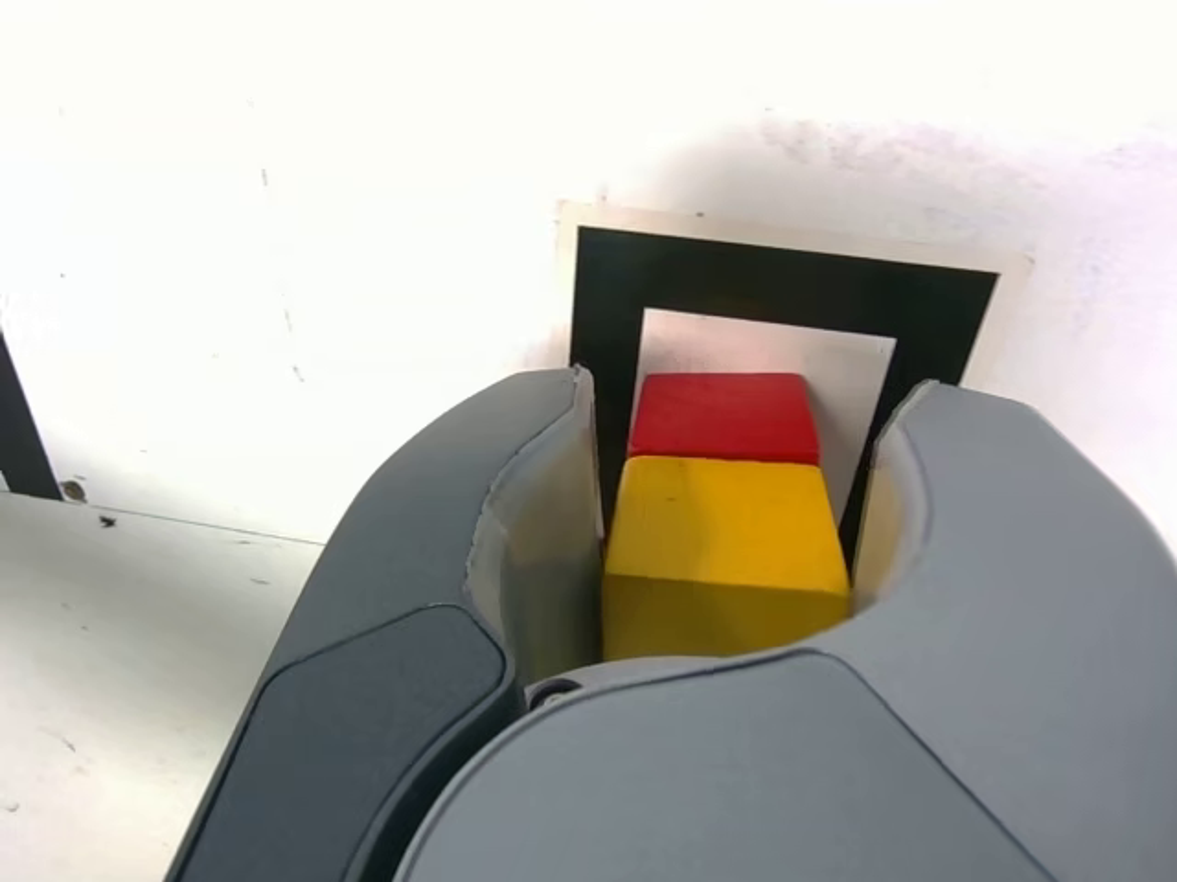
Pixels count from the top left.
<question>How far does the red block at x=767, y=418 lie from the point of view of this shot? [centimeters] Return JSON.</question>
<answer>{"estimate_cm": 15.8}</answer>
